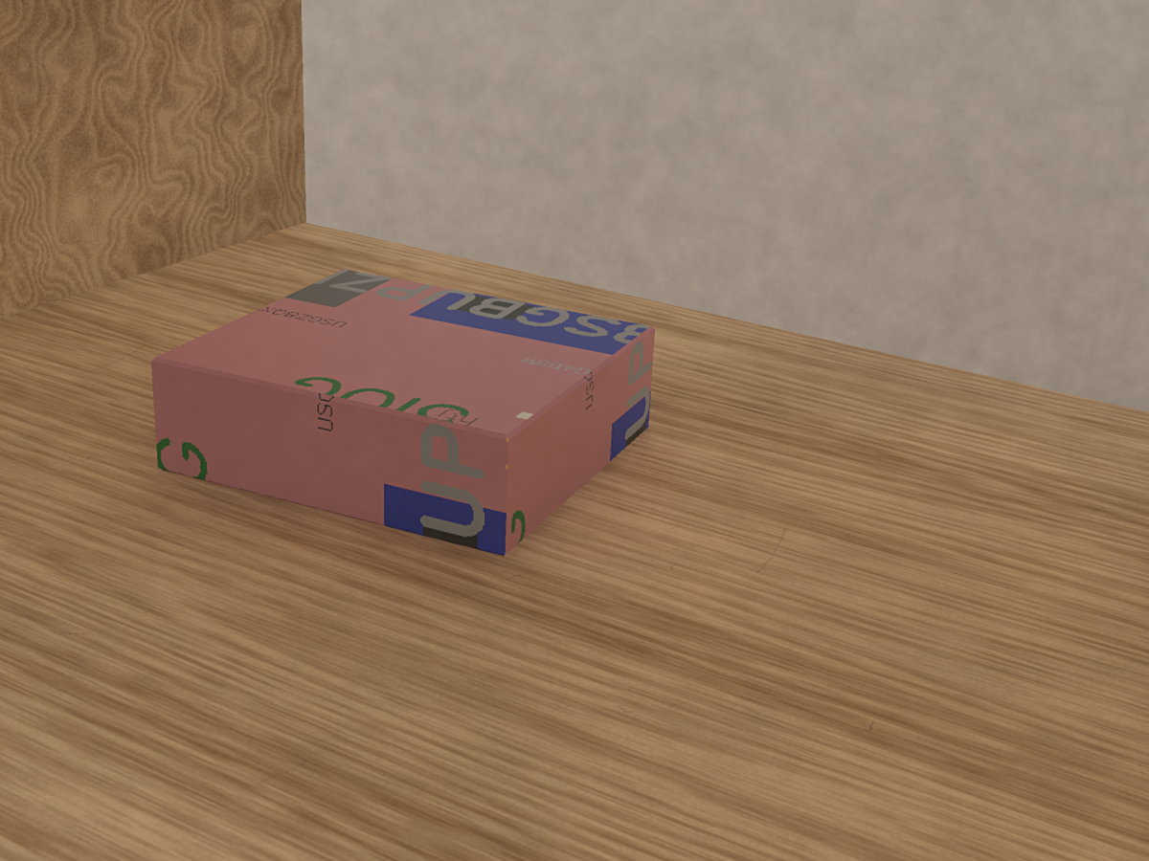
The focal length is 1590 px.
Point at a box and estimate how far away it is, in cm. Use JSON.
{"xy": [406, 406], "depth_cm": 32.7}
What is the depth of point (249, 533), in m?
0.330
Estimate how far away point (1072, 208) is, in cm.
306.2
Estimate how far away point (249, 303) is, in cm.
46.6
